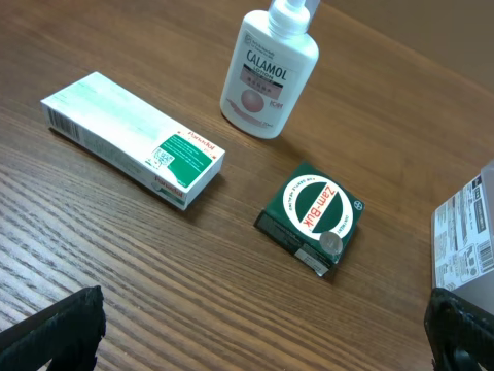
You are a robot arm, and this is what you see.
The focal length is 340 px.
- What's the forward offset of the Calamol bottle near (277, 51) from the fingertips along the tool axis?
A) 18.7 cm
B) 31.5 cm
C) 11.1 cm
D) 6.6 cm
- A) 18.7 cm
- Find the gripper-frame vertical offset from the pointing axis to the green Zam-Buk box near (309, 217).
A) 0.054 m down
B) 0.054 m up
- A) 0.054 m down
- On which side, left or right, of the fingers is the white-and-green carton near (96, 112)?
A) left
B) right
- A) left
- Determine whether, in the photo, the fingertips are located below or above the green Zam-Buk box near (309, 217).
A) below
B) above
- A) below
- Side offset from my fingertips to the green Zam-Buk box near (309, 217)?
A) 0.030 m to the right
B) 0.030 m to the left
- A) 0.030 m to the right
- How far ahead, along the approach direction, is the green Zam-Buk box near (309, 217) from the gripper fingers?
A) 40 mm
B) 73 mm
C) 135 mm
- C) 135 mm
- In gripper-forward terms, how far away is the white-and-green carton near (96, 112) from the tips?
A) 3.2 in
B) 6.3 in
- B) 6.3 in
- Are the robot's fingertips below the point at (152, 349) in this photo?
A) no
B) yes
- A) no
